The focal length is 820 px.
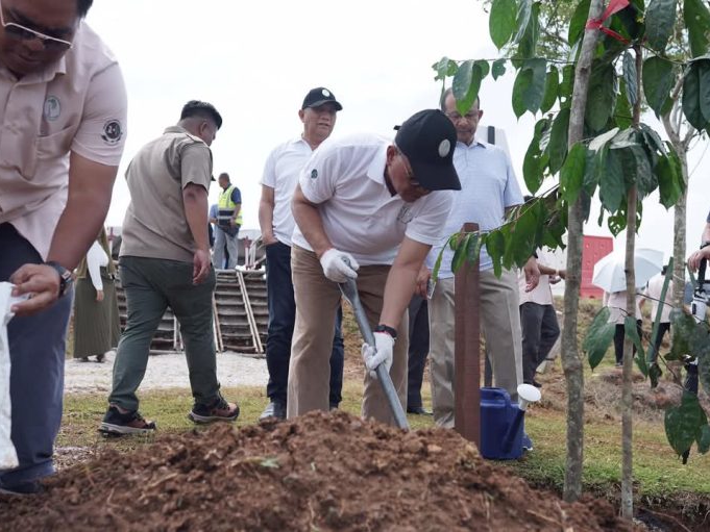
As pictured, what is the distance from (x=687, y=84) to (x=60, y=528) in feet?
7.08

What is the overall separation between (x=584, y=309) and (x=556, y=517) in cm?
1310

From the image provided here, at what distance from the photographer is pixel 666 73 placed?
8.34 feet

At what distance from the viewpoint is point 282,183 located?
17.6ft

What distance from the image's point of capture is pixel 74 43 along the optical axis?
8.20 ft

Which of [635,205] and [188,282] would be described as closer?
[635,205]

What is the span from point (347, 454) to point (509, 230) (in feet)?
3.94

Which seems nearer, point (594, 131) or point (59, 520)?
point (59, 520)

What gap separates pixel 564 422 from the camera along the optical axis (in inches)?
247

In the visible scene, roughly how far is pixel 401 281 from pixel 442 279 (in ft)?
4.39

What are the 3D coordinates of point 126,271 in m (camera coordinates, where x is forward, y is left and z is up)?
(4.76, 1.32, -0.03)

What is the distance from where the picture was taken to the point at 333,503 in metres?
1.96

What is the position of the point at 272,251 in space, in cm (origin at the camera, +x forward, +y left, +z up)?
(517, 52, 9)

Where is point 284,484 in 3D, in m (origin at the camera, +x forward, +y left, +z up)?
(2.03, 0.18, -0.54)

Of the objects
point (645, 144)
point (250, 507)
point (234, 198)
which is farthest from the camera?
point (234, 198)

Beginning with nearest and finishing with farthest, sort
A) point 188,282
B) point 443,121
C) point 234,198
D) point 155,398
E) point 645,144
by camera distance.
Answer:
point 645,144, point 443,121, point 188,282, point 155,398, point 234,198

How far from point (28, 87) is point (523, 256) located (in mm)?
1762

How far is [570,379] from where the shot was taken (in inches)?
106

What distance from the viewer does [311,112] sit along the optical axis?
547 cm

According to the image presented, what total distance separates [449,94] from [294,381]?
202cm

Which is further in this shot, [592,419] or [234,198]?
[234,198]

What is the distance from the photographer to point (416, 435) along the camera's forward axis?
2354mm

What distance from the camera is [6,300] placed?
2.25 meters
